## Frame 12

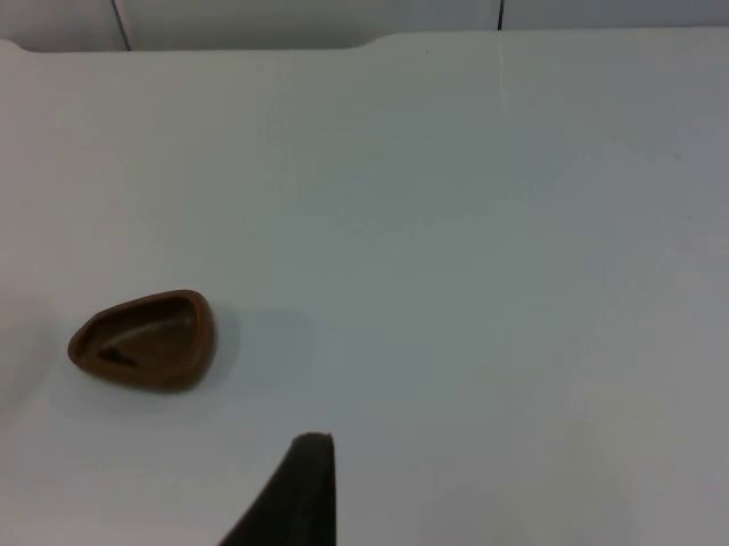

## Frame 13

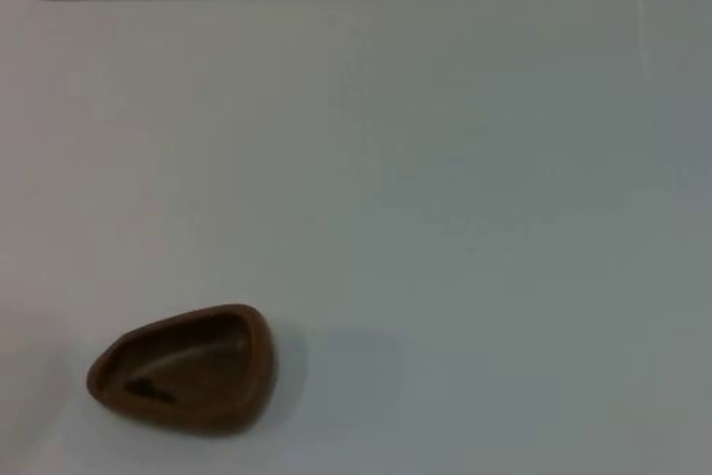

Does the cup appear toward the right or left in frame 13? left
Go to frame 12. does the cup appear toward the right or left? left
